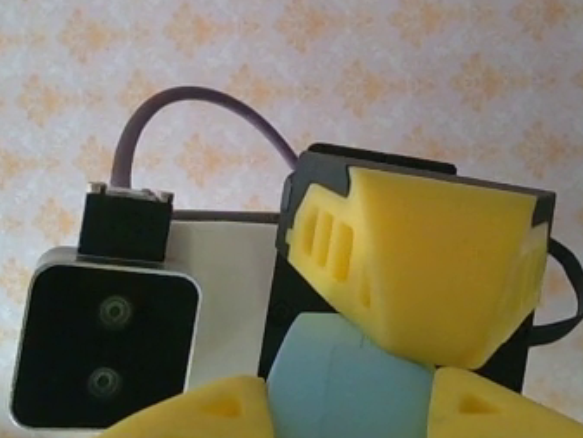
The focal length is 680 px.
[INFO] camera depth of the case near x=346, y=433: 3 inches.
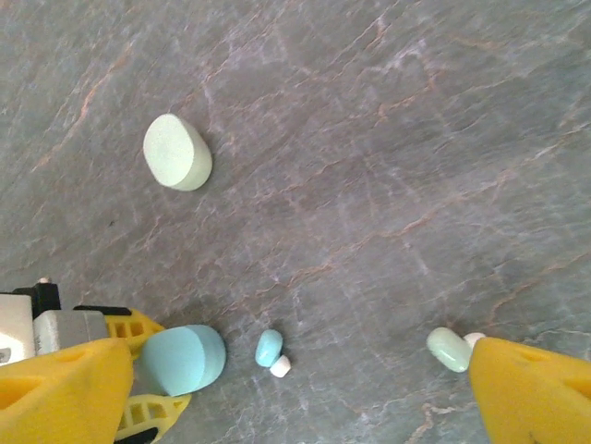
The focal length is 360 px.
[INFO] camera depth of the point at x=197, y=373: 8 inches.
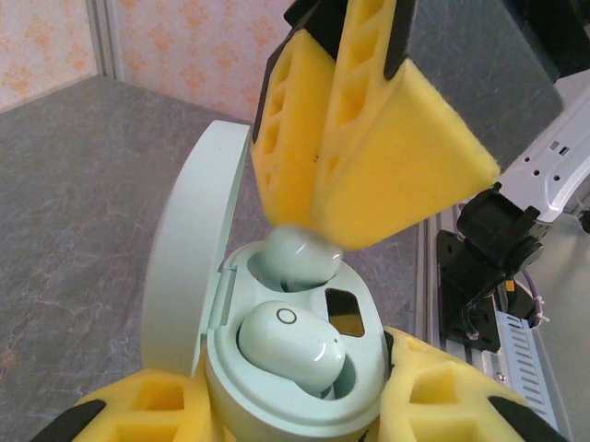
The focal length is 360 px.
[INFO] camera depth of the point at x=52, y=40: 26 inches.
